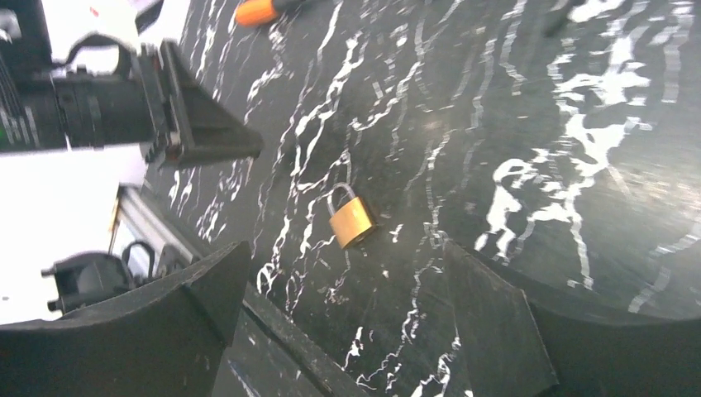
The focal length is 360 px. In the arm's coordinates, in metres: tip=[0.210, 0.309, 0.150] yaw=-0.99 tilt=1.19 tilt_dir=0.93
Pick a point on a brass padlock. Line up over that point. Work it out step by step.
Brass padlock: at (351, 222)
Spot straight below the gripper: (469, 256)
Offset right in the image ≈ -0.094 m
Offset up in the image ≈ 0.030 m
Image right, in the arm's axes = (cos(yaw), sin(yaw)) = (cos(-0.99), sin(-0.99)) = (0.549, -0.836)
Image up, in the arm's axes = (-sin(yaw), cos(yaw)) = (0.836, 0.549)
Move = offset right × image right + offset up × image up = -0.094 × (0.549, -0.836) + 0.030 × (0.836, 0.549) = (-0.027, 0.095) m
New position = tip + move = (0.210, 0.309) + (-0.027, 0.095) = (0.183, 0.404) m
Length of the move = √((-0.027)² + 0.095²) = 0.099 m
Lined up before the move (within 0.02 m)? 0.099 ≥ 0.02, so no
